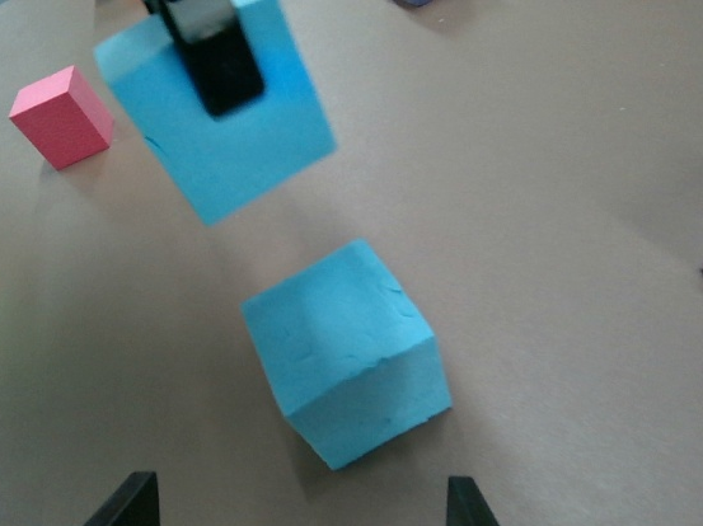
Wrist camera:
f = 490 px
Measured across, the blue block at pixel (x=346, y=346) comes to 6cm.
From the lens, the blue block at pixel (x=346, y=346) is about 18cm away.
